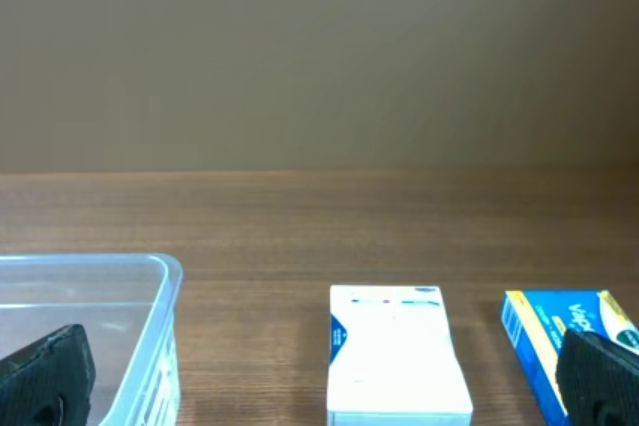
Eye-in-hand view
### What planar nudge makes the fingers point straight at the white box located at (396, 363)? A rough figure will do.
34 millimetres right and 152 millimetres down

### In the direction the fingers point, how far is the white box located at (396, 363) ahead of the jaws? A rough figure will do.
144 millimetres

